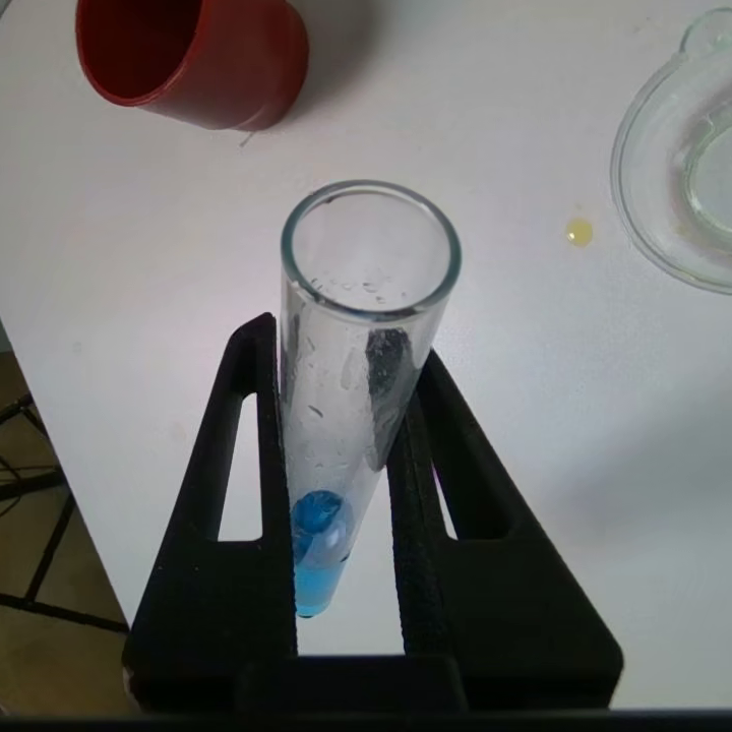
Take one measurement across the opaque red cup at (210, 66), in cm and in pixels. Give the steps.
Real span: about 11.3 cm
Edge pixels: (80, 66), (308, 66)
Span in the image = 308 - 80 = 228 px
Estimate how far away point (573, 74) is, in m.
0.272
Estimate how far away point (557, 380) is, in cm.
28.4
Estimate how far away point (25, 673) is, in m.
1.899
